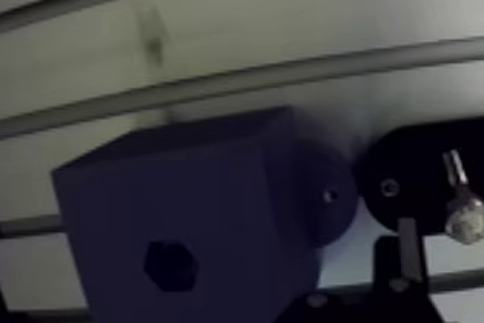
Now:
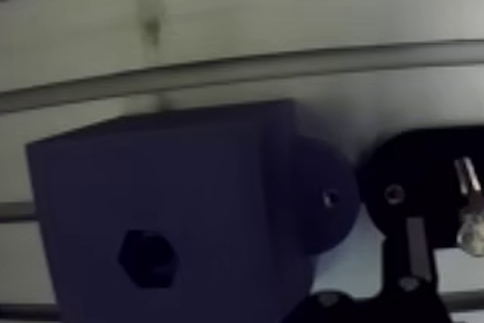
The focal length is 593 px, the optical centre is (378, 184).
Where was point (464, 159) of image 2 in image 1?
[452, 152]
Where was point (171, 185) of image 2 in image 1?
[187, 201]
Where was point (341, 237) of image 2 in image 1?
[343, 230]
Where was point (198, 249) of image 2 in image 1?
[216, 256]
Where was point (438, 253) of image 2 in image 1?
[429, 239]
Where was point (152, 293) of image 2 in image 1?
[177, 296]
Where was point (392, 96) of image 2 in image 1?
[382, 97]
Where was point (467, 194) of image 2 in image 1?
[455, 185]
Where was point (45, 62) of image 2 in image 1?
[55, 85]
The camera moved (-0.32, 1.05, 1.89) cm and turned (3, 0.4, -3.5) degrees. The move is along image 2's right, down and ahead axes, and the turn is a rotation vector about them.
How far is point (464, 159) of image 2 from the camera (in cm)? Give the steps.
In image 1: (452, 152)
Lens distortion: small
Without the rotation = (452, 152) rotated by (-3, -0.4, 3.5) degrees = (449, 188)
Parallax in y = 188 − 159 = 29 px
Pixels from centre = 188 − 184 = 4 px
Depth = (focal length × move down − pixels from centre × move ahead) ÷ parallax = (593 × 1.05 − 4 × 1.89) ÷ 29 = (622.65 − 7.56) ÷ 29 = 615.09 ÷ 29 = 21.2 cm
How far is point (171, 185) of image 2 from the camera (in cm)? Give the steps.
In image 1: (187, 201)
Lens distortion: too large to triangulate
Depth by eye ≈ 15.7 cm
